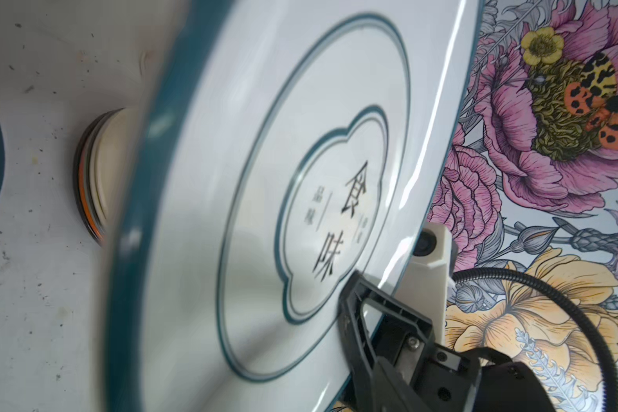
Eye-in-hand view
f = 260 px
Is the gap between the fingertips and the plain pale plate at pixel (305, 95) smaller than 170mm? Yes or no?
yes

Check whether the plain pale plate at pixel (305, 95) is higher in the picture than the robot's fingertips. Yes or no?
yes

